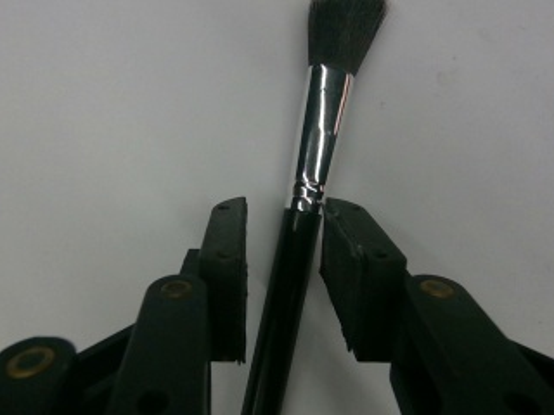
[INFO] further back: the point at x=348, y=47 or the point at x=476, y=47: The point at x=476, y=47
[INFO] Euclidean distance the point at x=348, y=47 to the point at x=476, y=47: 5.4 centimeters
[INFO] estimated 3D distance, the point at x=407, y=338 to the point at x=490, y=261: 6.8 centimeters
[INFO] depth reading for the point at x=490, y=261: 12.1 centimeters
